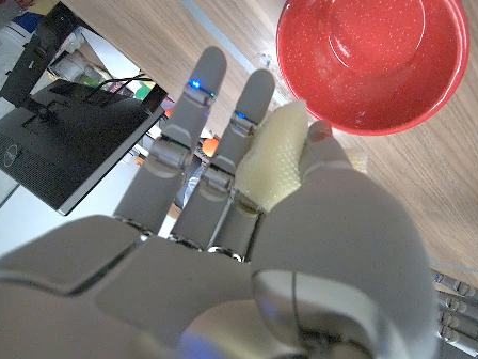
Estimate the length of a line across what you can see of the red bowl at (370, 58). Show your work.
True size ≈ 15.7 cm
Edge pixels: (280, 68), (465, 68)
Apparent size = 465 - 280 = 185 px
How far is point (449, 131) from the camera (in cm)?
28.1
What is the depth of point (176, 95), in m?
0.52
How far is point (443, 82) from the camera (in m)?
0.19
